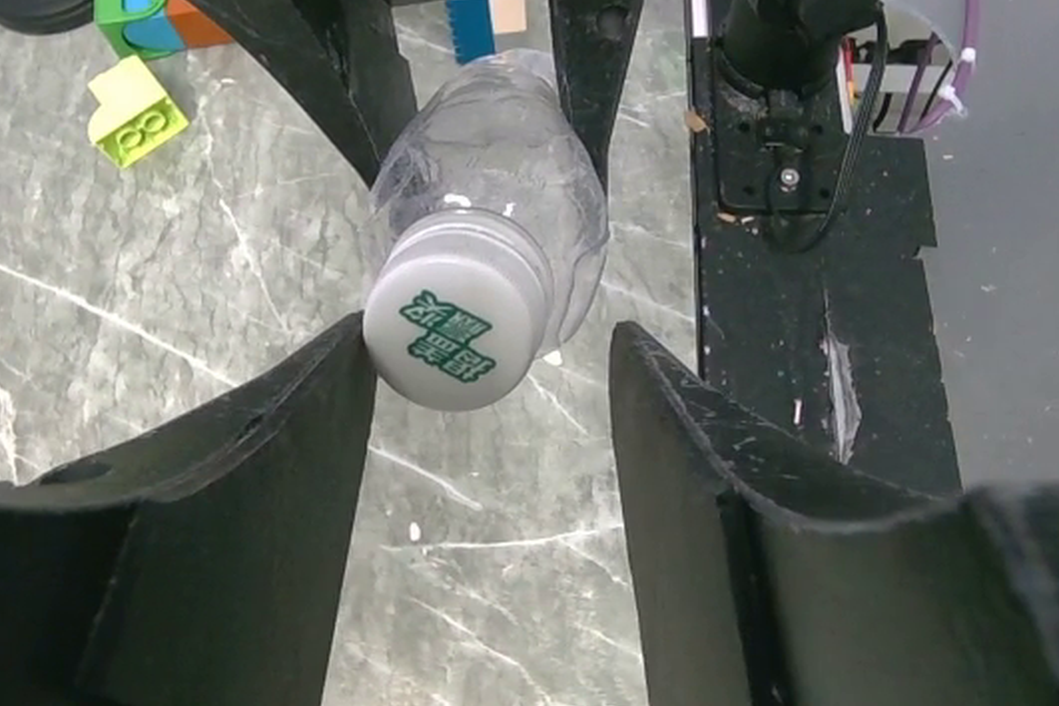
(1) Raising the minimum range of a depth filter until one of the yellow-green block at column 138, row 118 or the white cap at column 461, row 294 is dropped, which goes first?
Solution: The white cap.
(2) To slide the white cap at column 461, row 294 toward the yellow-green block at column 138, row 118, which way should I push it, left or right, from the camera's view?
Solution: Left.
(3) A sideways reach starts at the white cap at column 461, row 294 and ends at the yellow-green block at column 138, row 118. Which image direction is that, right or left?
Solution: Left.
(4) In a y-up frame laid over the photo, is the y component of the offset vector from the white cap at column 461, row 294 toward the yellow-green block at column 138, row 118 positive or negative?
Solution: Positive.
(5) Using screen coordinates where y increases downward, is the dy needed to move a cursor from the white cap at column 461, row 294 to the yellow-green block at column 138, row 118 positive or negative?
Solution: Negative.
(6) Which of the yellow-green block at column 138, row 118 or the white cap at column 461, row 294 could a straight wire from the camera reach only using the longer length?
Solution: The yellow-green block.
